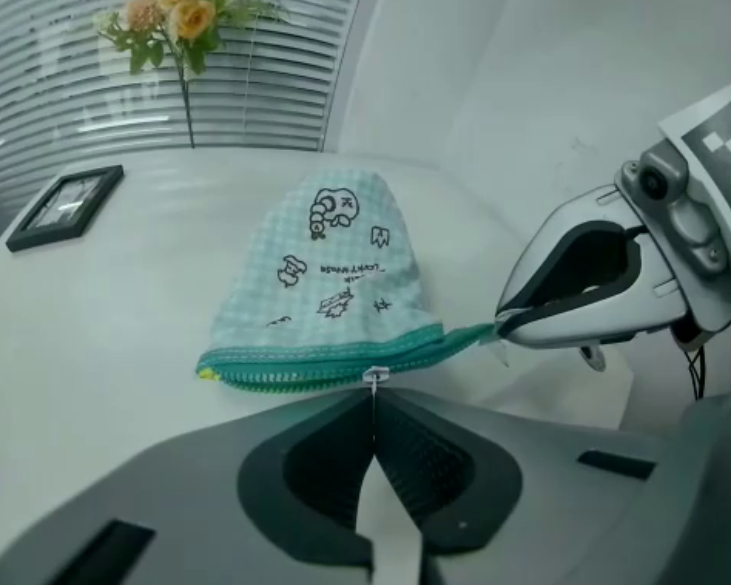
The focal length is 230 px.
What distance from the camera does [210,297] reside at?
0.16 m

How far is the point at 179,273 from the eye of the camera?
0.17 m

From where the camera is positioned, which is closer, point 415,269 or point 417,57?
point 415,269

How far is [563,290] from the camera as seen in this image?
0.12 m

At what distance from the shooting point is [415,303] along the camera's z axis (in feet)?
0.55

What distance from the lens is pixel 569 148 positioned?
0.883 ft

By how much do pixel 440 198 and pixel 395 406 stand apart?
0.40 m

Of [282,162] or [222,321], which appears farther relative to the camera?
[282,162]

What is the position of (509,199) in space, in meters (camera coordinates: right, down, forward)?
(0.294, -0.187, 0.403)

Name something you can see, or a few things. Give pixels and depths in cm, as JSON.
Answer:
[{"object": "pouch", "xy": [340, 264], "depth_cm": 17.0}, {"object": "zipper", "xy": [296, 369], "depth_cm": 12.3}]

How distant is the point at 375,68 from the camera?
32.1 centimetres

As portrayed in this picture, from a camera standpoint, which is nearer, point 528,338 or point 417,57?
point 528,338

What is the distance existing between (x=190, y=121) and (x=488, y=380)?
1.809 ft

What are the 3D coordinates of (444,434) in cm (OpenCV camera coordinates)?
(2.5, 4.6, 6.6)

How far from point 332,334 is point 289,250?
73 millimetres

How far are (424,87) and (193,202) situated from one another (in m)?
0.48

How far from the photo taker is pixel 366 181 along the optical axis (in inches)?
6.99

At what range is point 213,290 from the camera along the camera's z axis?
0.546 ft
